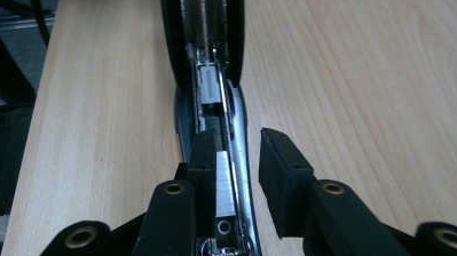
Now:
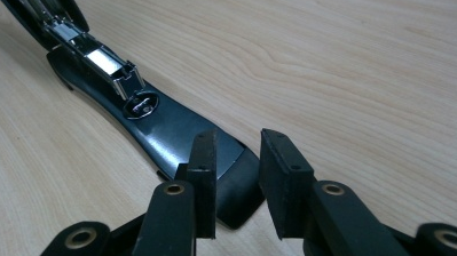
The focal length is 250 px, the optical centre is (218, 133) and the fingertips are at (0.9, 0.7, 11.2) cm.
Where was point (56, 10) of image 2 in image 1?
[217, 38]
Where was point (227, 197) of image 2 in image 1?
out of view
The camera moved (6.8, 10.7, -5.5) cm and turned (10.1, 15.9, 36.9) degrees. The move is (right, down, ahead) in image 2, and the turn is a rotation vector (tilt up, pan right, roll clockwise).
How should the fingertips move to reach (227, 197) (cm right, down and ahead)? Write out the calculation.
Same point in image 1: out of view, so can't triangulate
Depth ~ 14.0 cm
Right of the camera = (x - centre x) * depth / focal length = (227 - 218) * 14.0 / 250 = 0.5 cm
Down from the camera = (y - centre y) * depth / focal length = (197 - 133) * 14.0 / 250 = 3.6 cm
Offset = (right, down, depth) - fingertips = (0.5, 3.6, 14.0) - (0.9, 0.7, 11.2) = (-0.4, 2.9, 2.8) cm
Is that point where the fingertips would close? no
